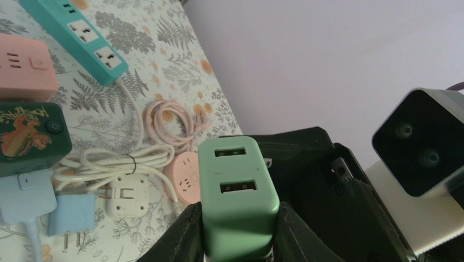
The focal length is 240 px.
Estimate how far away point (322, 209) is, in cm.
14.6
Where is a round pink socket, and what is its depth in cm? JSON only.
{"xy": [186, 175], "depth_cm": 42.3}
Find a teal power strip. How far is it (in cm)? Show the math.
Pixel: (76, 35)
Opposite edges: (62, 46), (88, 20)
Apparent size = √((88 − 62)² + (46 − 20)²) = 37 px
Actual size ≈ 5.8 cm
Distance = focal length × actual size ÷ apparent size = 240 × 5.8 ÷ 37 = 37.6 cm
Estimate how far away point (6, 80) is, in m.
0.213
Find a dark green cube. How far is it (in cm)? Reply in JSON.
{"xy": [30, 137], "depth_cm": 21.1}
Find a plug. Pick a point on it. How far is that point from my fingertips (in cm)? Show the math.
Where the fingertips would meet: at (237, 215), depth ≈ 9.5 cm
Plug: at (238, 191), depth ≈ 8.5 cm
Ahead = object depth − fingertip depth = 8.5 − 9.5 = -1.0 cm
Right of the fingertips ≈ 0.0 cm
Down from the fingertips ≈ -1.3 cm
Straight-line distance = √(ahead² + right² + down²) = √((-1.0)² + 0.0² + (-1.3)²) = 1.6 cm
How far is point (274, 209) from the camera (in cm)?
8.1
